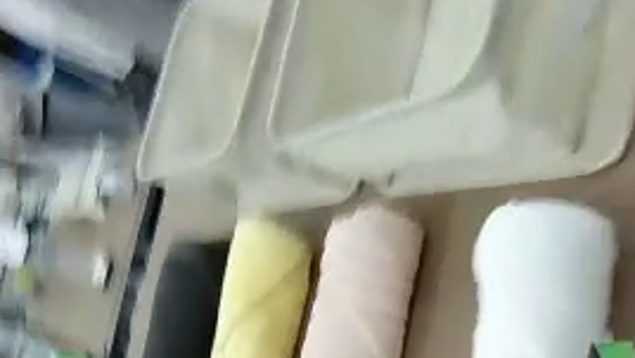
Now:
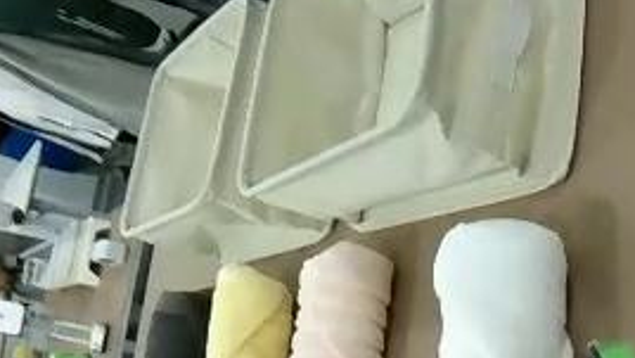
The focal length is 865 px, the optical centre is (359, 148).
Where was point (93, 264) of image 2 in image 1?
[100, 198]
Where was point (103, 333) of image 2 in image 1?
[106, 268]
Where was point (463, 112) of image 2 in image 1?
[523, 83]
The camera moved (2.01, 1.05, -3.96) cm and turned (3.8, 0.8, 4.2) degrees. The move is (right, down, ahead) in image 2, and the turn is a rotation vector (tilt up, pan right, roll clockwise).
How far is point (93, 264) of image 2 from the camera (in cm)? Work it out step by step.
In image 1: (100, 198)
Lens distortion: too large to triangulate
Depth ≈ 236.7 cm
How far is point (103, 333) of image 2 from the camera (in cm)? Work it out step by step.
In image 1: (106, 268)
Lens distortion: too large to triangulate
Depth ≈ 213.4 cm
